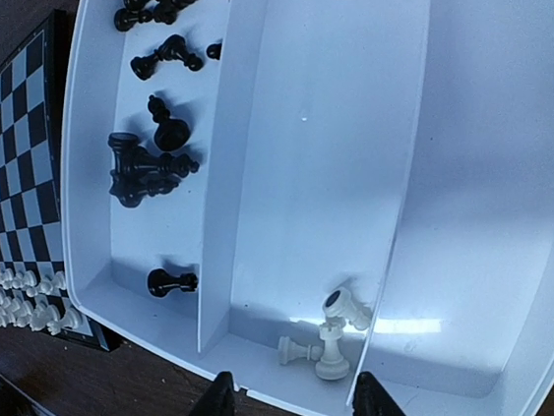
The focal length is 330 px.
Find the distance between the spot at column 511, row 259 and the camera. I need it in millimetres. Use a full sentence.
Answer: From the viewpoint of this photo, the spot at column 511, row 259 is 125 millimetres away.
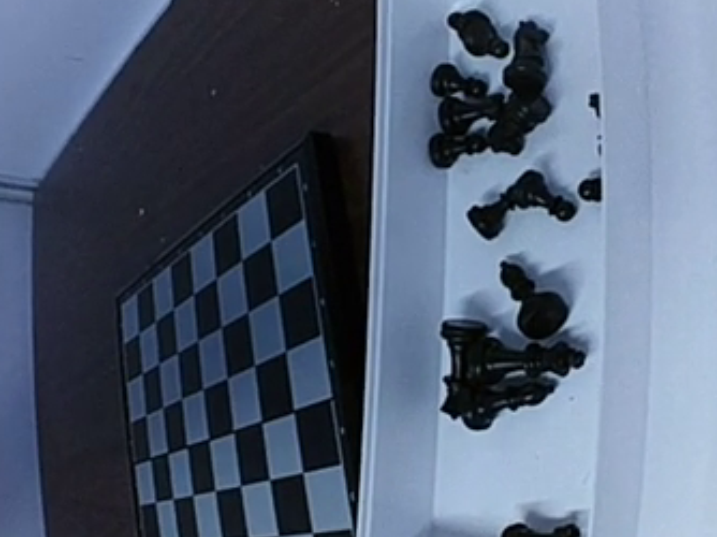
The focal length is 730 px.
Find the distance between the spot at column 475, row 445 and the camera. I need it in millimetres. Use a full sentence.
Answer: From the viewpoint of this photo, the spot at column 475, row 445 is 295 millimetres away.
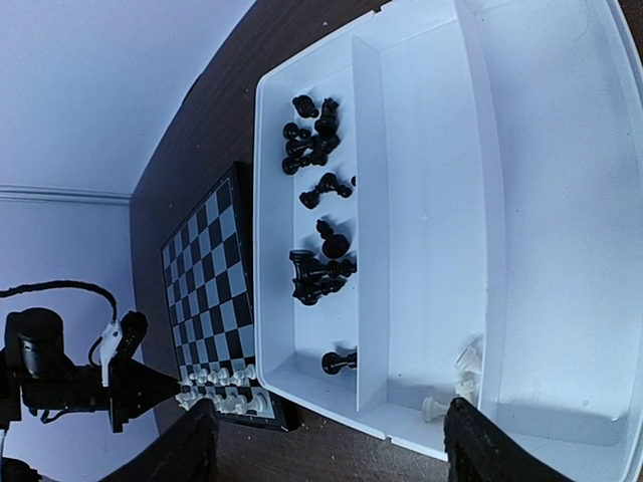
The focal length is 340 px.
Find the distance between the spot at column 528, row 305 and the camera. I need it in millimetres. Use a full sentence.
Answer: From the viewpoint of this photo, the spot at column 528, row 305 is 156 millimetres away.
